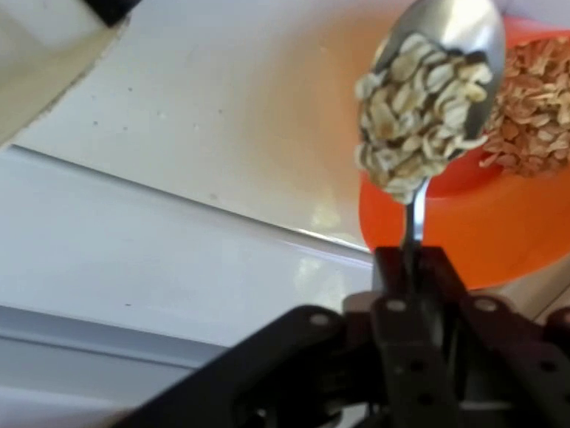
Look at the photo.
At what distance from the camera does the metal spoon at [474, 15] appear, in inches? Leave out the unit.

5.2

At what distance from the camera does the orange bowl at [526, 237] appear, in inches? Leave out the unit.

9.8

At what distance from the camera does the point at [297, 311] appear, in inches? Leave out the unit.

4.9

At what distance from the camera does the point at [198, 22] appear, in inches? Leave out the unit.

7.7

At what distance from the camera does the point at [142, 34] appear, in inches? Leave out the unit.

7.6

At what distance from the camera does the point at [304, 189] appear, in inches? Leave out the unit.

9.9

